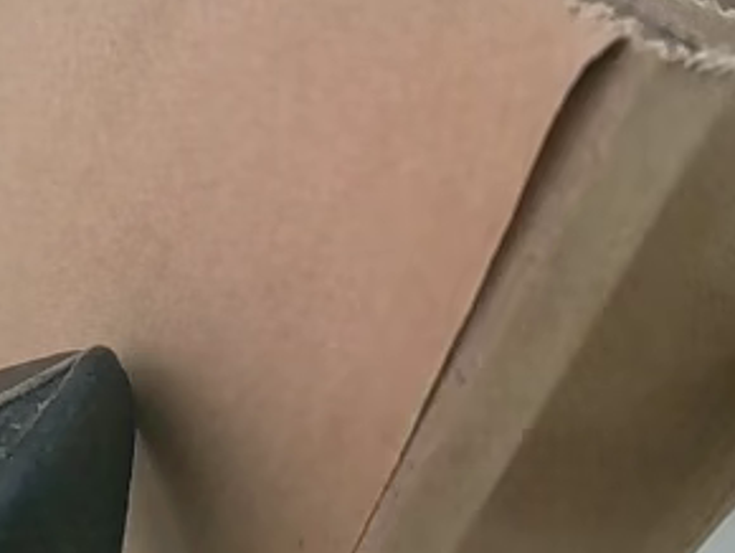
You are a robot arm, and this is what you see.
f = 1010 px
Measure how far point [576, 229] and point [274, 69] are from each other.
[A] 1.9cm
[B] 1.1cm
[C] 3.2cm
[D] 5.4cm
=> [C]
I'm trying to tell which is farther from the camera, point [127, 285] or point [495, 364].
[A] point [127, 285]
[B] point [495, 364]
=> [A]
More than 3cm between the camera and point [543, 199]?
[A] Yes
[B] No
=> [A]
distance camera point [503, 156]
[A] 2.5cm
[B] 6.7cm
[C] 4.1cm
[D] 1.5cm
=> [B]
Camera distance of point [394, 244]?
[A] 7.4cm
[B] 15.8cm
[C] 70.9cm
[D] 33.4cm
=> [A]
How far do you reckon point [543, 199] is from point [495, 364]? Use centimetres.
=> 1.2cm
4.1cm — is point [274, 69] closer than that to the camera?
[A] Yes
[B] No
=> [B]
